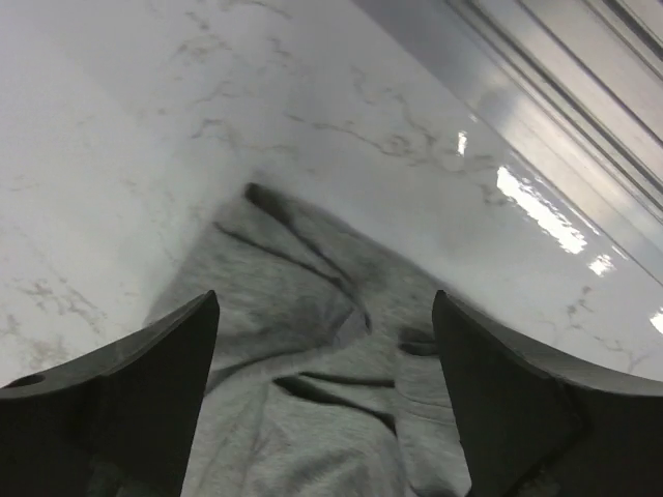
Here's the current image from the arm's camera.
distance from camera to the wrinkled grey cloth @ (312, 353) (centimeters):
18.9
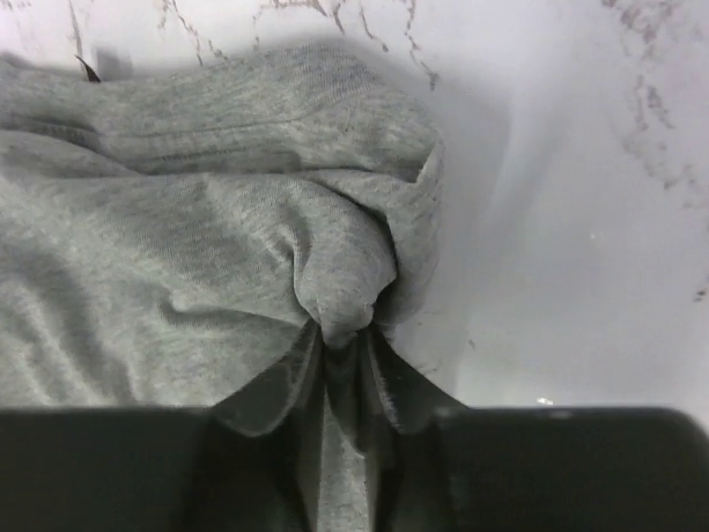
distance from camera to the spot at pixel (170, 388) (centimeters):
15.6
